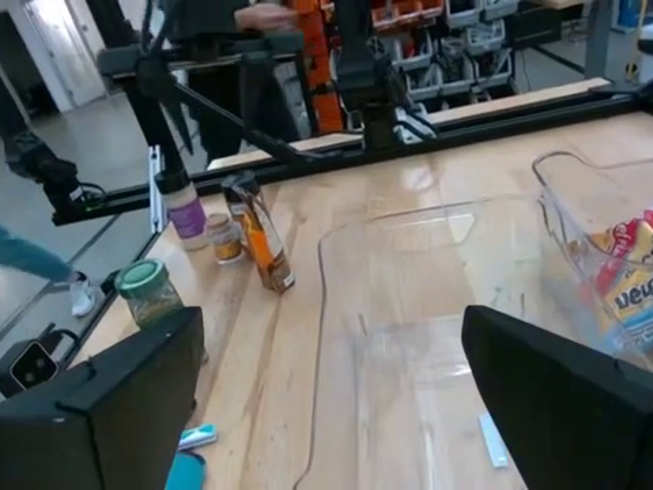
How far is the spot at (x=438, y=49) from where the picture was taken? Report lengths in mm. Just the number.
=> 2216
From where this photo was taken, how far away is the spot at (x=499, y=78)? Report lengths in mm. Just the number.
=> 2178
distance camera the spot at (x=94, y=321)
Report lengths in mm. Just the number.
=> 522
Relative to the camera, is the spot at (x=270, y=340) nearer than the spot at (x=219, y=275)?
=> Yes
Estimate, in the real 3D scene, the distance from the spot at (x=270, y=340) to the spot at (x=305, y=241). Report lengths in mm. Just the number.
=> 178
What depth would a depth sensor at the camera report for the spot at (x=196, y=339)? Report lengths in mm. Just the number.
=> 97
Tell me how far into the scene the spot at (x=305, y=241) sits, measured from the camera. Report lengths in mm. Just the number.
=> 574
